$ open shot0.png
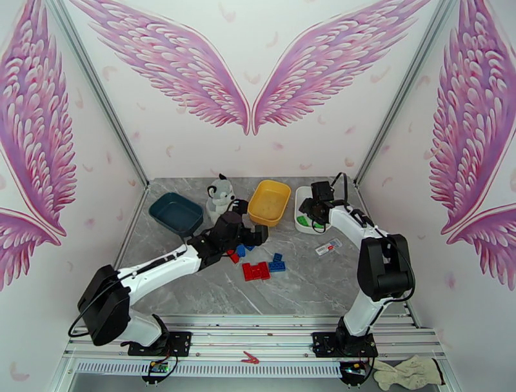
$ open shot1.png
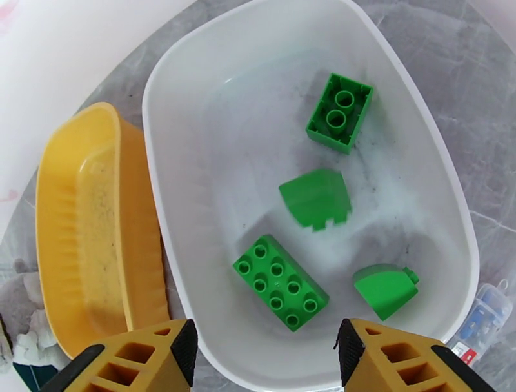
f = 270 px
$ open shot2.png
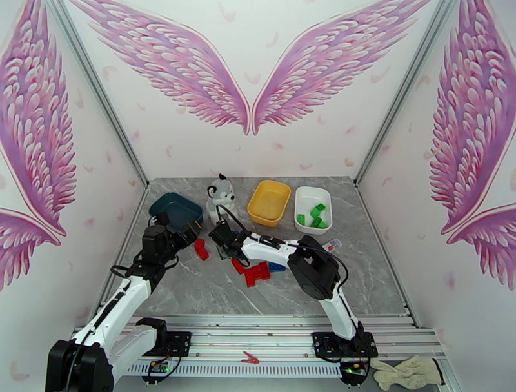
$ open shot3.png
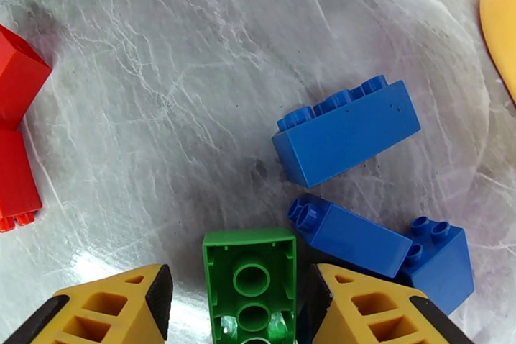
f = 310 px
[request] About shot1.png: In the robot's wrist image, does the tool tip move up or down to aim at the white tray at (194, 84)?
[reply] up
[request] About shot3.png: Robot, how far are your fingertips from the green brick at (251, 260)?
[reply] about 0.008 m
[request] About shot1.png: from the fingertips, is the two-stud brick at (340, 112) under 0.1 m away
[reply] no
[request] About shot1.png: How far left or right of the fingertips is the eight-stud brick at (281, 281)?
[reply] right 0.009 m
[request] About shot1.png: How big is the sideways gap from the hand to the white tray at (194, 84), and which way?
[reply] left 0.060 m
